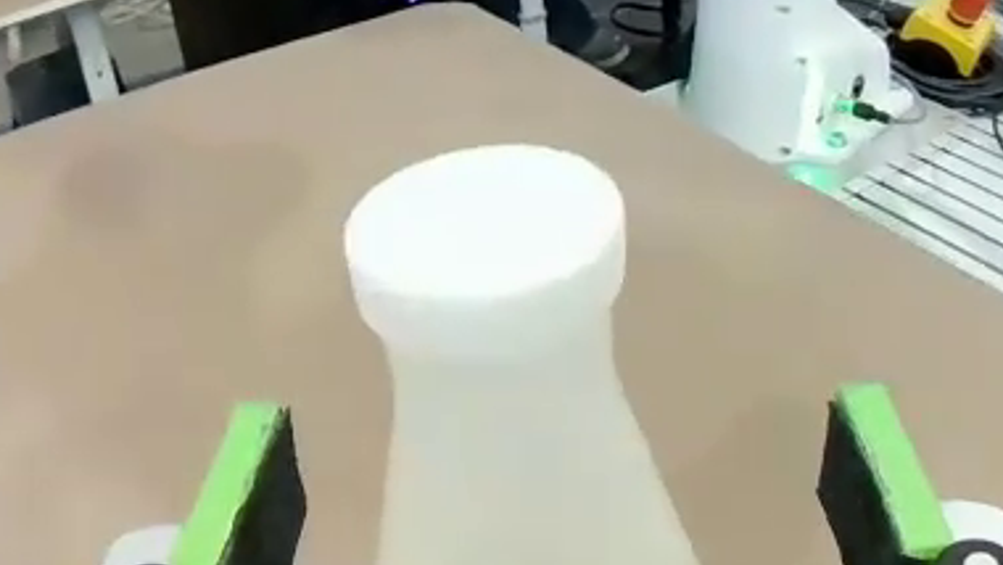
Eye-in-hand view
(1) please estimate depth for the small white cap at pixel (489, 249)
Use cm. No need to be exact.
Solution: 16 cm
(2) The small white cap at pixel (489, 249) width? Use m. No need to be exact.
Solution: 0.05 m
